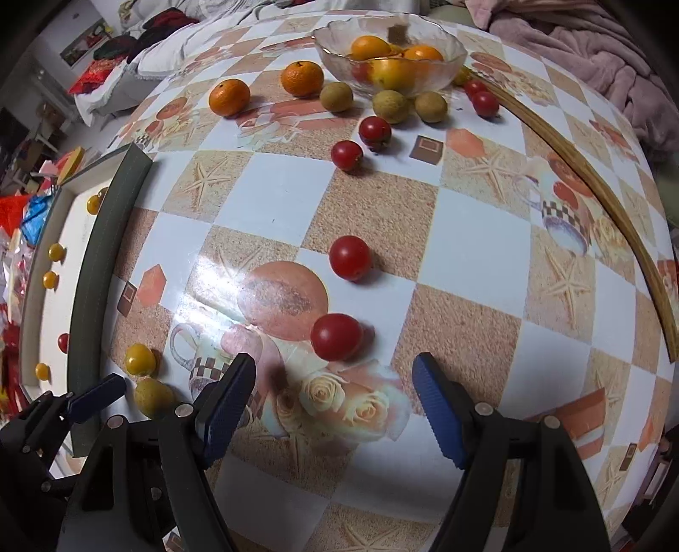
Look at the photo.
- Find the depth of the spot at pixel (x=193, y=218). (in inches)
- 6.4 inches
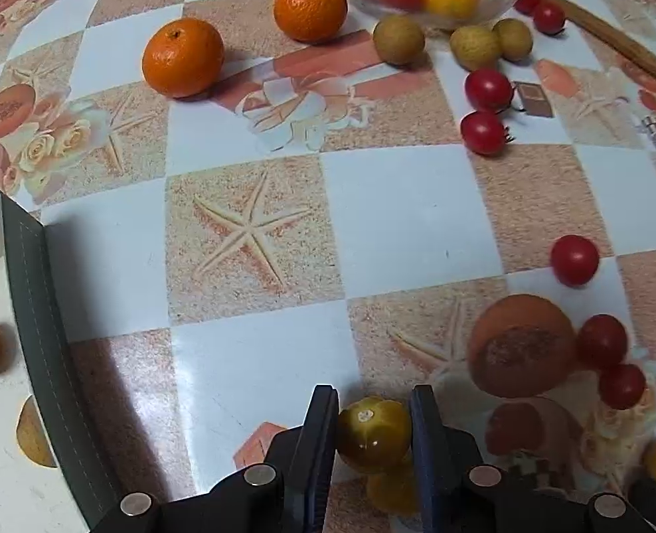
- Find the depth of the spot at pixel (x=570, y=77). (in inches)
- 7.9 inches
